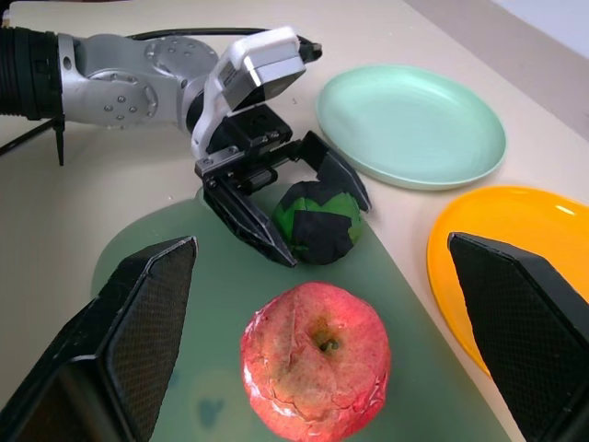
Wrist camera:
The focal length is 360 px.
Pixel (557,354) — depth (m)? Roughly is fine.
Roughly 0.06 m
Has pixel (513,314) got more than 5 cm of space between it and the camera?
Yes
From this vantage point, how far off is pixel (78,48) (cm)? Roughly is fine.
Roughly 24 cm
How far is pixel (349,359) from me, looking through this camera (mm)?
Roughly 164 mm
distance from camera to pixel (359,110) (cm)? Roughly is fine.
Roughly 39 cm
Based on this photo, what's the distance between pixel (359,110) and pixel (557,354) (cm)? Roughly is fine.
Roughly 36 cm
